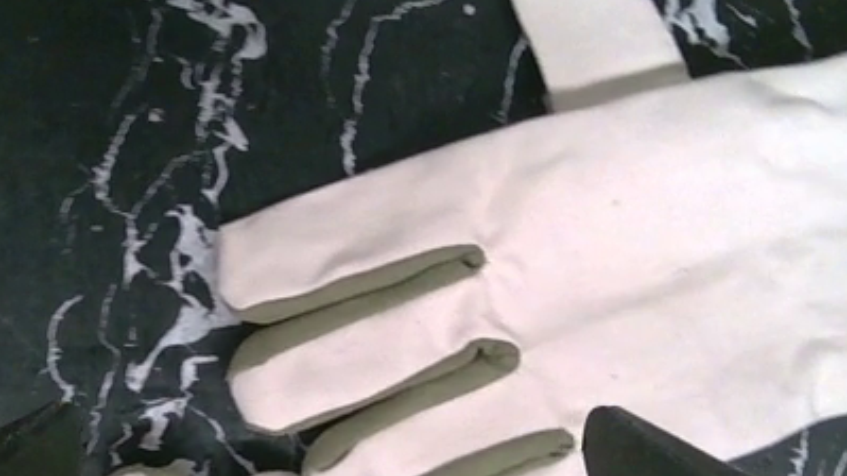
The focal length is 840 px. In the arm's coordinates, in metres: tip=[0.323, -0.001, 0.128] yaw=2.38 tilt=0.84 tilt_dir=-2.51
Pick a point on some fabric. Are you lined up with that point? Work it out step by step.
Fabric: at (727, 258)
Going straight down, the gripper lands at: (269, 364)
Offset right in the image ≈ 0.153 m
Offset up in the image ≈ 0.034 m
Image right, in the arm's axes = (cos(yaw), sin(yaw)) = (cos(2.38), sin(2.38)) = (-0.724, 0.690)
Image up, in the arm's axes = (-sin(yaw), cos(yaw)) = (-0.690, -0.724)
Move = offset right · image right + offset up · image up = 0.153 · (-0.724, 0.690) + 0.034 · (-0.690, -0.724) = (-0.134, 0.081) m
Target = tip + move = (0.323, -0.001) + (-0.134, 0.081) = (0.189, 0.080) m
Length of the move = √((-0.134)² + 0.081²) = 0.157 m
Lined up (within 0.02 m)? 0.157 ≥ 0.02, so no
